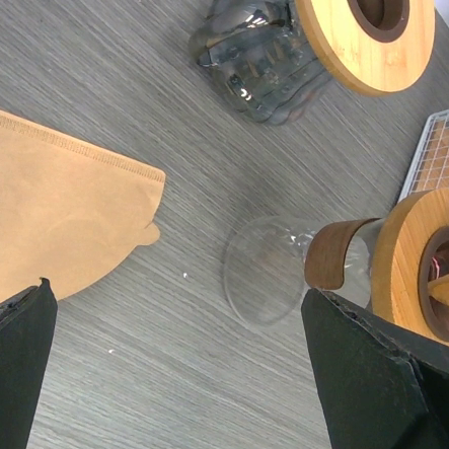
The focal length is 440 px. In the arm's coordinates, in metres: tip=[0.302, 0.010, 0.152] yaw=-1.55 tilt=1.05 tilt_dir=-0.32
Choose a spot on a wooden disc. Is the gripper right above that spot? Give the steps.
Wooden disc: at (377, 63)
Going straight down, the gripper lands at: (74, 291)
Offset right in the image ≈ 0.150 m
Offset up in the image ≈ 0.136 m
Image right, in the arm's axes = (cos(yaw), sin(yaw)) = (cos(-1.55), sin(-1.55)) = (0.021, -1.000)
Image up, in the arm's axes = (-sin(yaw), cos(yaw)) = (1.000, 0.021)
Move = offset right × image right + offset up × image up = 0.150 × (0.021, -1.000) + 0.136 × (1.000, 0.021) = (0.139, -0.147) m
Target = tip + move = (0.302, 0.010) + (0.139, -0.147) = (0.441, -0.137) m
Distance to move = √(0.139² + (-0.147)²) = 0.202 m
Lined up (within 0.02 m)? 0.202 ≥ 0.02, so no
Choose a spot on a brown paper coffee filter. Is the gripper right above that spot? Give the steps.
Brown paper coffee filter: at (66, 197)
Going straight down, the gripper lands at: (74, 291)
Offset right in the image ≈ -0.006 m
Offset up in the image ≈ 0.056 m
Image right, in the arm's axes = (cos(yaw), sin(yaw)) = (cos(-1.55), sin(-1.55)) = (0.021, -1.000)
Image up, in the arm's axes = (-sin(yaw), cos(yaw)) = (1.000, 0.021)
Move = offset right × image right + offset up × image up = -0.006 × (0.021, -1.000) + 0.056 × (1.000, 0.021) = (0.056, 0.007) m
Target = tip + move = (0.302, 0.010) + (0.056, 0.007) = (0.358, 0.017) m
Distance to move = √(0.056² + 0.007²) = 0.056 m
Lined up (within 0.02 m)? 0.056 ≥ 0.02, so no
